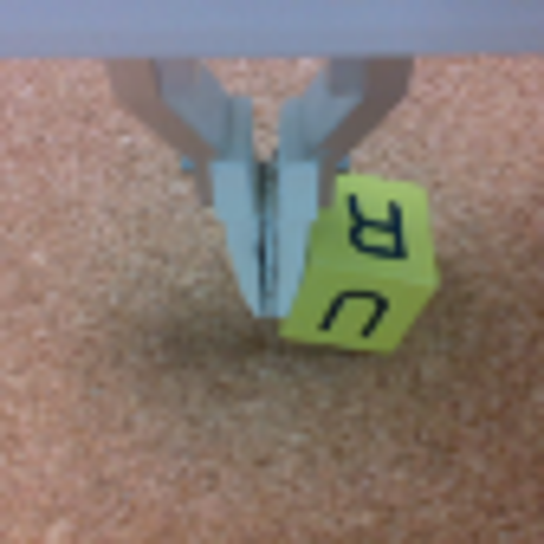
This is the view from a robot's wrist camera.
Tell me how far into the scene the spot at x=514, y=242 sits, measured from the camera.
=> 8.3in.
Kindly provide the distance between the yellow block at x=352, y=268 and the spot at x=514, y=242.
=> 2.8in.
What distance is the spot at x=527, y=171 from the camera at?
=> 8.9in.
